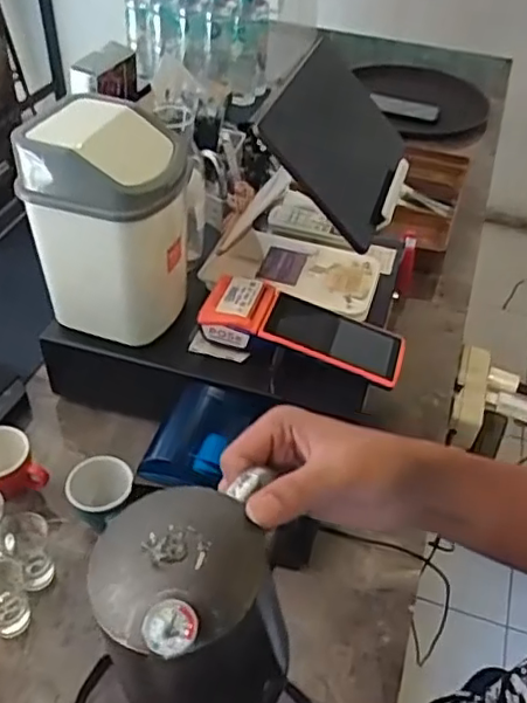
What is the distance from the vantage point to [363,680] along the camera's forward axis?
59.2 centimetres

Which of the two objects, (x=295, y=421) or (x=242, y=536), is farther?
(x=295, y=421)

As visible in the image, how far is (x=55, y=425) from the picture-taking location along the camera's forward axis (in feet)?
2.601

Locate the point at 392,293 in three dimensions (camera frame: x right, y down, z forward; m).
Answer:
(0.167, -0.076, 0.879)

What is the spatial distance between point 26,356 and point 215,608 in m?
0.814

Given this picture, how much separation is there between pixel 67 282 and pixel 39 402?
181 millimetres

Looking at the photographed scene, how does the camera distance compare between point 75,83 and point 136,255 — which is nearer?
point 136,255

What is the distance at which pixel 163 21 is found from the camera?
1319mm

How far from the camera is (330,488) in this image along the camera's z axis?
36.8 centimetres

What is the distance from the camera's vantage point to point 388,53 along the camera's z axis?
1.650 m

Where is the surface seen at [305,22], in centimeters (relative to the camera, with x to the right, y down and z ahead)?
(11.0, -85.7, 177.7)

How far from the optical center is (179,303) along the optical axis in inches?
28.45

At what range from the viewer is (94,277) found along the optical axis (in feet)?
2.193

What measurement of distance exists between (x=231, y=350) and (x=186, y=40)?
2.878 feet

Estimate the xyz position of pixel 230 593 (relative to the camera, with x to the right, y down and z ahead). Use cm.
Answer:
(-1.5, 11.5, 32.2)

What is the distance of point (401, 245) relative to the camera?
0.911 meters

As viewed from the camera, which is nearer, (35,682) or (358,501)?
(358,501)

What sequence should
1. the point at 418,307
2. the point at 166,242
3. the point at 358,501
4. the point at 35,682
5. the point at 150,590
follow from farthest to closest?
the point at 418,307 > the point at 166,242 > the point at 35,682 > the point at 358,501 > the point at 150,590

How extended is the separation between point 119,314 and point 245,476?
35.0 centimetres

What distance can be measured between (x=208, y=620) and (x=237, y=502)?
6.6 cm

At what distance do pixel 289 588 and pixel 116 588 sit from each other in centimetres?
33.8

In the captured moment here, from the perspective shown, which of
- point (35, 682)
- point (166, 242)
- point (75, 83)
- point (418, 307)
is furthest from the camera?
point (75, 83)

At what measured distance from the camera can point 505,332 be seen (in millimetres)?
2316
